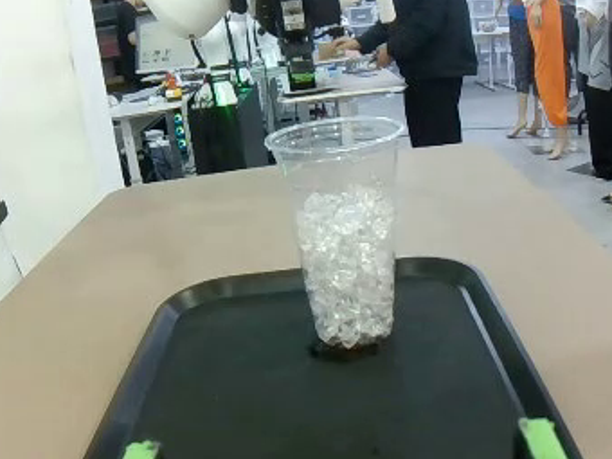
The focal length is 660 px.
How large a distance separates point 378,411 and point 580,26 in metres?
3.686

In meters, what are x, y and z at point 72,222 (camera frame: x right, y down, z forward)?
(-0.716, -0.024, 1.934)

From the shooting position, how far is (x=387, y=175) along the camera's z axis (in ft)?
1.346

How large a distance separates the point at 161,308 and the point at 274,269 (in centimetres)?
11.8

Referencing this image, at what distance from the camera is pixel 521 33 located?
169.59 inches

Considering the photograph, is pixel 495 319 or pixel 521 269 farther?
pixel 521 269

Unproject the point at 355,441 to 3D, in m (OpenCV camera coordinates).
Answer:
(0.027, 0.112, 0.334)

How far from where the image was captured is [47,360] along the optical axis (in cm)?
47.5

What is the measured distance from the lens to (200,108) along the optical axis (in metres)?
3.080

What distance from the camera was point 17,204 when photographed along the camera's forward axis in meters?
1.902

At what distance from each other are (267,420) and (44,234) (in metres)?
1.771

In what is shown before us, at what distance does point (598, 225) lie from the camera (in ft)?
9.445

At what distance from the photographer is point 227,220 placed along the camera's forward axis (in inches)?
29.22

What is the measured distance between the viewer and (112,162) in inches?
79.60

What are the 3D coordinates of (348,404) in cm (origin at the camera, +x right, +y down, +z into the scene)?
(2.5, 10.0, 36.7)

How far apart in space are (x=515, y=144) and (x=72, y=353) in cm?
433.0

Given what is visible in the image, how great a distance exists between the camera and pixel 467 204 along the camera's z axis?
0.664 meters

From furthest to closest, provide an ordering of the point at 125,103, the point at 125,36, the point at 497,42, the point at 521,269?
1. the point at 497,42
2. the point at 125,36
3. the point at 125,103
4. the point at 521,269

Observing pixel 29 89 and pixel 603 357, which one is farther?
pixel 29 89

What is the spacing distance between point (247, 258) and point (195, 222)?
16.4cm

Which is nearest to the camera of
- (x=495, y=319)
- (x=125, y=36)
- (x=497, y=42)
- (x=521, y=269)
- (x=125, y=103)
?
(x=495, y=319)

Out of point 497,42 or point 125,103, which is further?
point 497,42

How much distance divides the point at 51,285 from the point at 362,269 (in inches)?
14.74
